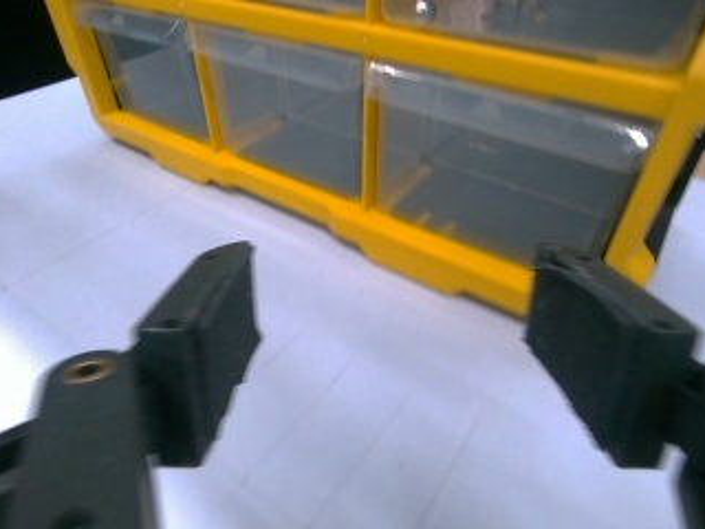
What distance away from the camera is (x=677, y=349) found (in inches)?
2.81

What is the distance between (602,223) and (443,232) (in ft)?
0.246

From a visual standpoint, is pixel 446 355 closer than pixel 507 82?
No

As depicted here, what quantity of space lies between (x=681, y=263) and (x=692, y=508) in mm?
243

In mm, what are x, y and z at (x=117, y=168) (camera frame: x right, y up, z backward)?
(-174, 71, -354)

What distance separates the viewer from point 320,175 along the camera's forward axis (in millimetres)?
275

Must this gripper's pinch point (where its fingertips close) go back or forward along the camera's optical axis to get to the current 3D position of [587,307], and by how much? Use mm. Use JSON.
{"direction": "back", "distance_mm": 28}

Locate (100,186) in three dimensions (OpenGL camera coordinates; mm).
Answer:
(-177, 55, -335)

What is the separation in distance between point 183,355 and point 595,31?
167 mm

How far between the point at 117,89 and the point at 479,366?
32.8 cm

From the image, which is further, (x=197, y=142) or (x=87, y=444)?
(x=197, y=142)

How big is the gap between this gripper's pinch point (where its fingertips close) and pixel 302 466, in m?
0.100

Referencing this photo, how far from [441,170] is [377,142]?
0.036 metres

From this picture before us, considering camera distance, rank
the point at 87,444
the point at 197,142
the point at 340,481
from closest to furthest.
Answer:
the point at 87,444 < the point at 340,481 < the point at 197,142

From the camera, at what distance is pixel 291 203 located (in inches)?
11.40

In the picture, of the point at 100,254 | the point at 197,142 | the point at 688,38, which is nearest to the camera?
the point at 688,38

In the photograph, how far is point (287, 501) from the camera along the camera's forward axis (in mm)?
169

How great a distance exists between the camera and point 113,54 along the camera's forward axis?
335 mm

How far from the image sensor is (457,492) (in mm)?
171

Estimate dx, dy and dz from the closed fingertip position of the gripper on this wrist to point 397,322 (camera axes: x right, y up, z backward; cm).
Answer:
(1.3, -2.2, -12.2)

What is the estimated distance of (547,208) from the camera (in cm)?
20.3

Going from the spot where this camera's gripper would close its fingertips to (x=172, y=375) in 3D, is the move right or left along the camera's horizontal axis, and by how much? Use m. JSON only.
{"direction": "left", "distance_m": 0.036}

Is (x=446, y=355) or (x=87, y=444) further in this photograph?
(x=446, y=355)

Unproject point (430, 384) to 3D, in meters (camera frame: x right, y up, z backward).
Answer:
(0.034, -0.052, -0.207)

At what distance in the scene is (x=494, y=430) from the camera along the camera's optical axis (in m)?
0.189

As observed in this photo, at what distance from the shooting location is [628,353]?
7.4cm

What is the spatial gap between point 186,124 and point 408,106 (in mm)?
190
